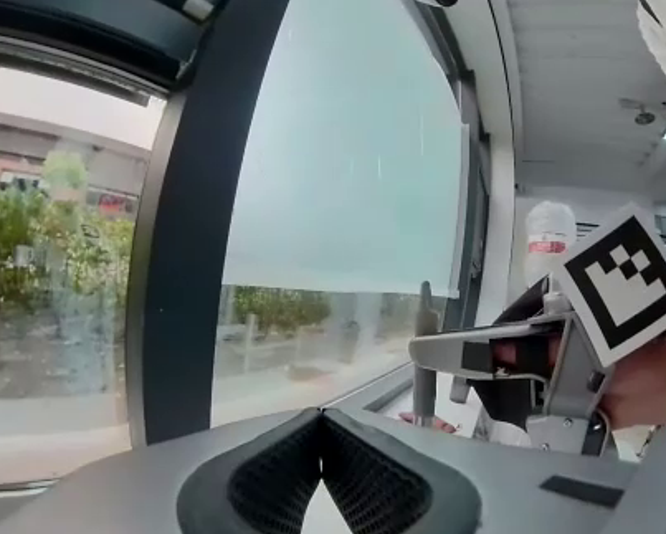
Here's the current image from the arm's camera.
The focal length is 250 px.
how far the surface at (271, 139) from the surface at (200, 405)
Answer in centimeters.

43.5 cm

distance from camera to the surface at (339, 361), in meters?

0.708 m

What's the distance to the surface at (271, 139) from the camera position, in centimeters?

42.2 cm

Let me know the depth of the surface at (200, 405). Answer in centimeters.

23.8 cm

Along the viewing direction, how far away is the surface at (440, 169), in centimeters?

122.3 cm

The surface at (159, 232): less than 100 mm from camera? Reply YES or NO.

NO

